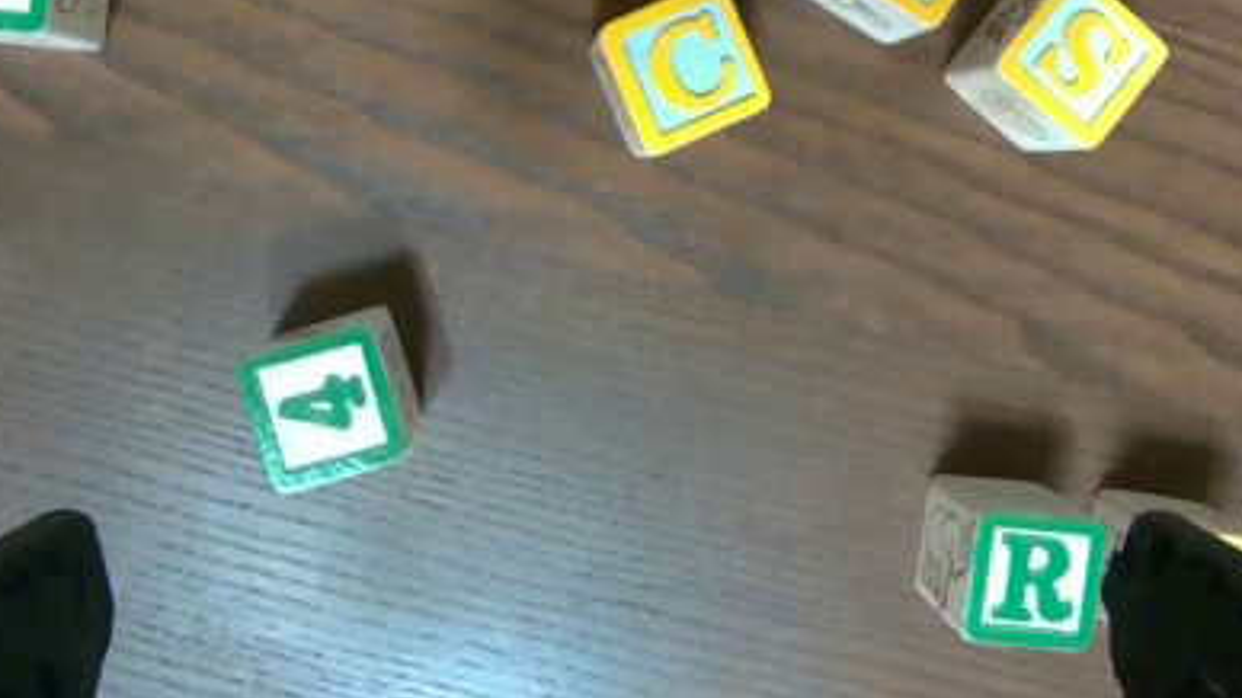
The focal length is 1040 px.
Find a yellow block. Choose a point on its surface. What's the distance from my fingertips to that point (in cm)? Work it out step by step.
Where the fingertips would meet: pixel (588, 575), depth: about 9.5 cm
Yellow block: pixel (673, 56), depth: about 22.3 cm
Ahead = object depth - fingertip depth = 22.3 - 9.5 = 12.8 cm
Right of the fingertips: about 1.7 cm
Down from the fingertips: about -6.6 cm
Straight-line distance = sqrt(ahead^2 + right^2 + down^2) = sqrt(12.8^2 + 1.7^2 + (-6.6)^2) = 14.5 cm
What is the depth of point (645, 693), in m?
0.258
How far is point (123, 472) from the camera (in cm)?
24.8
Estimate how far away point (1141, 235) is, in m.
0.263
